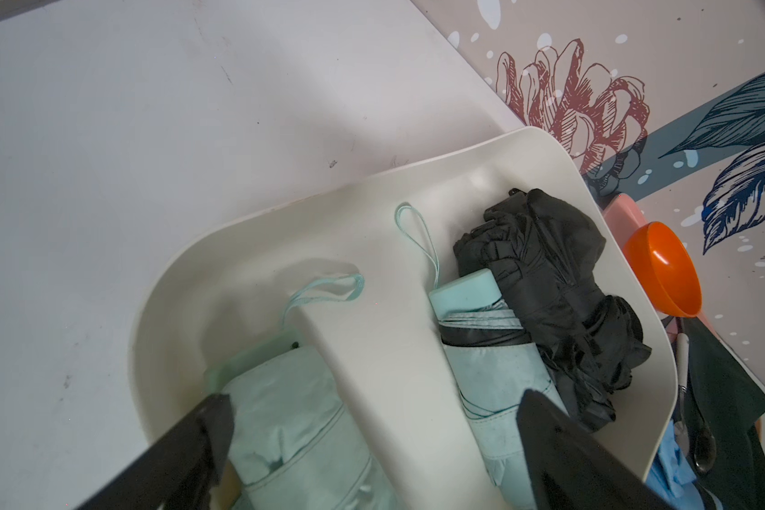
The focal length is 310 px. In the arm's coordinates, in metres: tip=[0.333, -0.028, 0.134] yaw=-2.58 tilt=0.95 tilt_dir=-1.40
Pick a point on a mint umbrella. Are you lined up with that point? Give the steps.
Mint umbrella: at (285, 418)
Spot straight below the gripper: (308, 388)
Offset right in the picture ≈ -0.011 m
Offset up in the picture ≈ -0.011 m
Picture right, in the arm's axes = (cos(yaw), sin(yaw)) = (cos(-2.58), sin(-2.58)) = (-0.846, -0.533)
Picture up, in the arm's axes = (-sin(yaw), cos(yaw)) = (0.533, -0.846)
Move = offset right × picture right + offset up × picture up = -0.011 × (-0.846, -0.533) + (-0.011) × (0.533, -0.846) = (0.003, 0.015) m
Target = tip + move = (0.333, -0.028) + (0.003, 0.015) = (0.336, -0.013) m
Distance to move = √(0.003² + 0.015²) = 0.015 m
Lined up (within 0.02 m)? 0.015 < 0.02, so yes
